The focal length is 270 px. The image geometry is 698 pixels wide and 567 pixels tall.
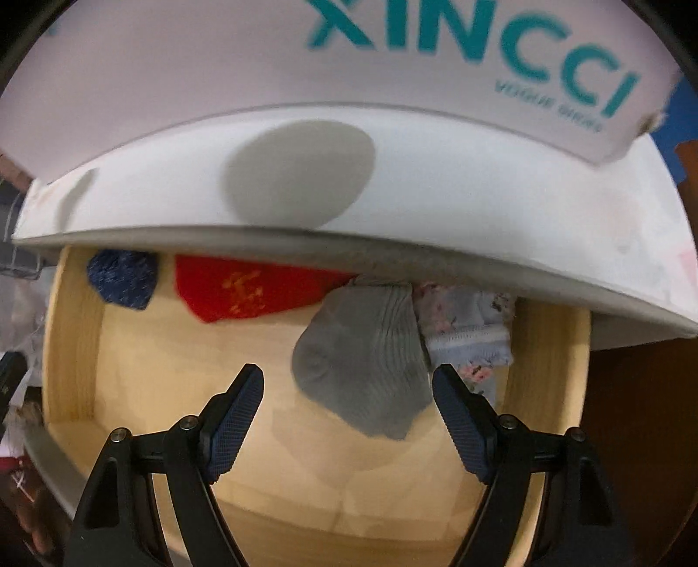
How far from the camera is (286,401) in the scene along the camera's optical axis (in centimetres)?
18.1

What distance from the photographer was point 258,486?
0.167 m

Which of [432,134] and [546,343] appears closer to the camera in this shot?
[432,134]

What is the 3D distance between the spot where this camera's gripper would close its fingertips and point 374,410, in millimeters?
44

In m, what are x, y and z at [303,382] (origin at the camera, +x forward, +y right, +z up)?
(0.158, -0.027, -0.053)

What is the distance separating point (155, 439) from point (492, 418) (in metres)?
0.109

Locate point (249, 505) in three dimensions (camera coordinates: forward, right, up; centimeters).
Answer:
(16.2, -8.2, -17.3)

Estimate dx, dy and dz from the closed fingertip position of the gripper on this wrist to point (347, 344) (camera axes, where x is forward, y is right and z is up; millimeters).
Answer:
(22, -1, 9)

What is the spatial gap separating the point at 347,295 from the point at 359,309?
1.0 centimetres

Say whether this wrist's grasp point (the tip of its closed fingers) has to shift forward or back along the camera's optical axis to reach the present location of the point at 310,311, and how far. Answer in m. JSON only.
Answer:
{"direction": "forward", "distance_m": 0.065}

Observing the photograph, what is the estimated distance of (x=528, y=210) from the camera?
0.174 feet

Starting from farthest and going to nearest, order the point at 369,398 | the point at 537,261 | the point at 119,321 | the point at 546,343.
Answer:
the point at 119,321 → the point at 369,398 → the point at 546,343 → the point at 537,261

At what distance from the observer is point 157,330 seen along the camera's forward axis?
20.1 centimetres

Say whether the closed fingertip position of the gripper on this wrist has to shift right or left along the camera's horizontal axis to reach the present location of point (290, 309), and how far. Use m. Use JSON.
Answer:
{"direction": "left", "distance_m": 0.043}

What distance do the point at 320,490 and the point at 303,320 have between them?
0.433 feet

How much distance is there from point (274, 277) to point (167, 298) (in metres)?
0.131

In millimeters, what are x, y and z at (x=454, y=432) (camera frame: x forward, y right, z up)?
(84, 39, -50)

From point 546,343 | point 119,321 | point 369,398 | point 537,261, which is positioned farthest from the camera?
point 119,321

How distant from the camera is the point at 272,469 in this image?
0.170 metres

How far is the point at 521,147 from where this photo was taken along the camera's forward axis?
0.176 feet

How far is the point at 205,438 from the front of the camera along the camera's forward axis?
0.208 ft

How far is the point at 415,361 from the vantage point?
149 millimetres

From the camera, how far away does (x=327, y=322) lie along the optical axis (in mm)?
153

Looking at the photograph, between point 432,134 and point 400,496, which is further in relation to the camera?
point 400,496

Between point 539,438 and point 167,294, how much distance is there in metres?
0.275

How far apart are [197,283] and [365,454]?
6.42 inches

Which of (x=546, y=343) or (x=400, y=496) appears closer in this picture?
(x=546, y=343)
